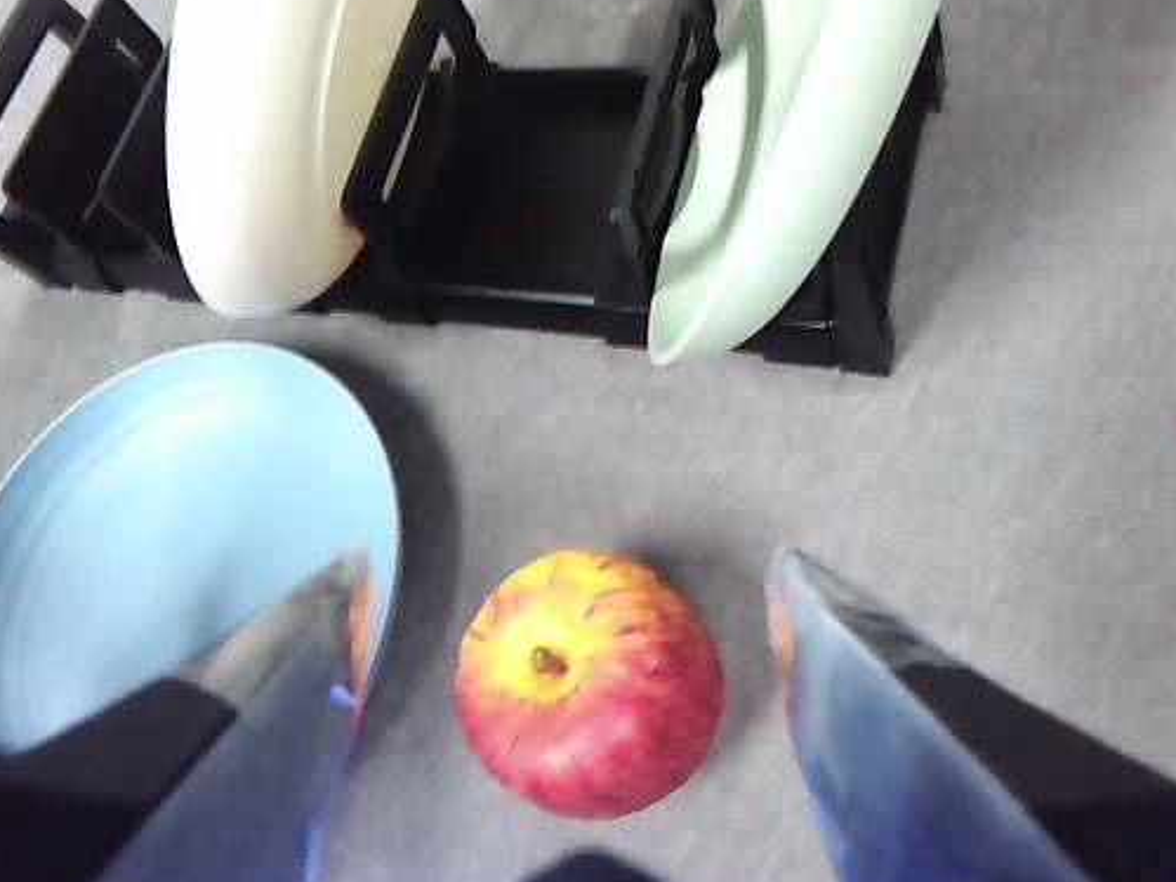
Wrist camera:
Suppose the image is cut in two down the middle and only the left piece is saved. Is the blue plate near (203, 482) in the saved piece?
yes

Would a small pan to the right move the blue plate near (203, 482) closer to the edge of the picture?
yes

